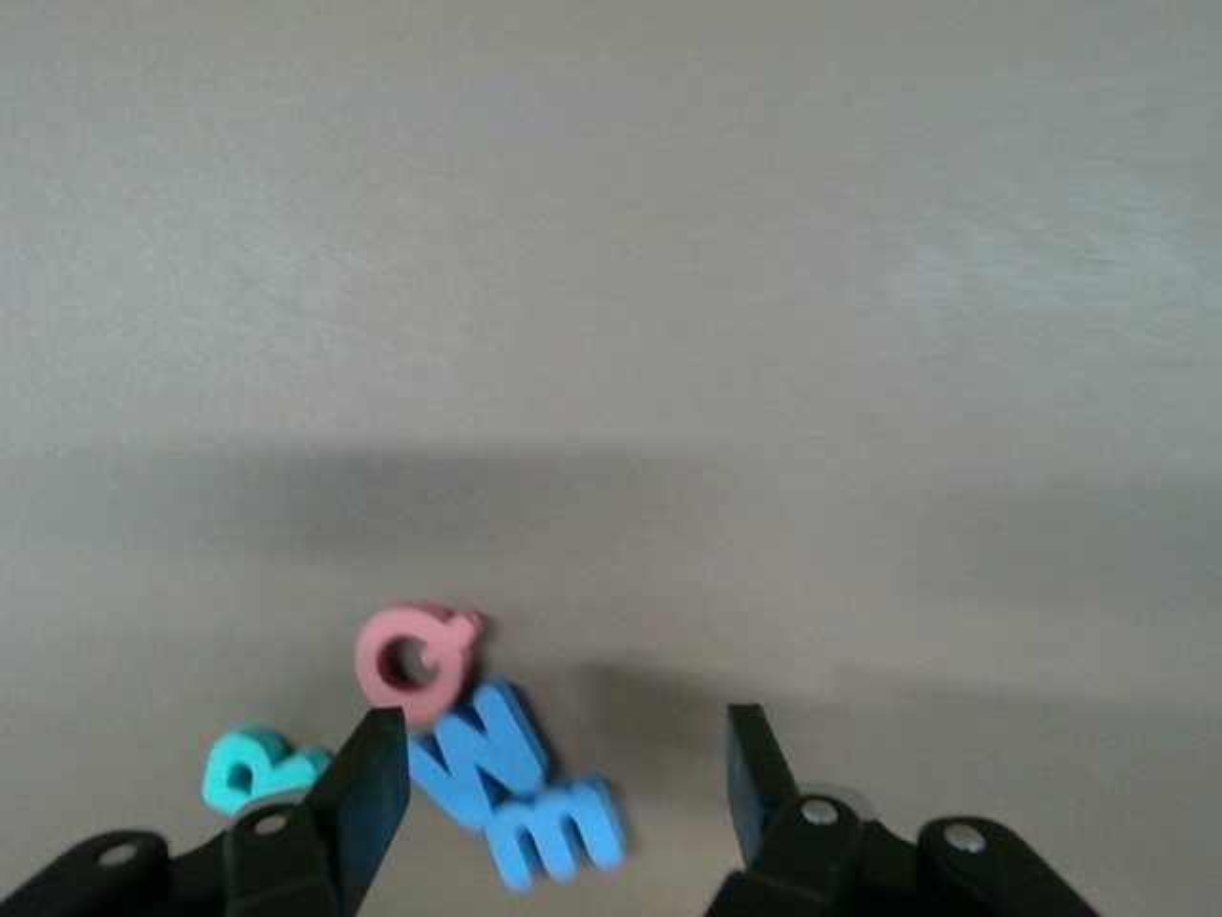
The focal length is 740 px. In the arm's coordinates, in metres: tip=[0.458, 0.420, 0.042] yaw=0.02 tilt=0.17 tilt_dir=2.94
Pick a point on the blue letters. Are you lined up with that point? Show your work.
Blue letters: pixel (518, 784)
Going straight down, the gripper lands at: (602, 660)
Offset right in the picture ≈ -0.023 m
Offset up in the picture ≈ -0.034 m
Picture right, in the arm's axes = (cos(yaw), sin(yaw)) = (cos(0.02), sin(0.02)) = (1.000, 0.020)
Picture up, in the arm's axes = (-sin(yaw), cos(yaw)) = (-0.020, 1.000)
Move = offset right * picture right + offset up * picture up = -0.023 * (1.000, 0.020) + (-0.034) * (-0.020, 1.000) = (-0.022, -0.034) m
New position = tip + move = (0.458, 0.420) + (-0.022, -0.034) = (0.436, 0.386) m
Length of the move = sqrt((-0.022)^2 + (-0.034)^2) = 0.040 m
Lined up (within 0.02 m)? 0.040 >= 0.02, so no
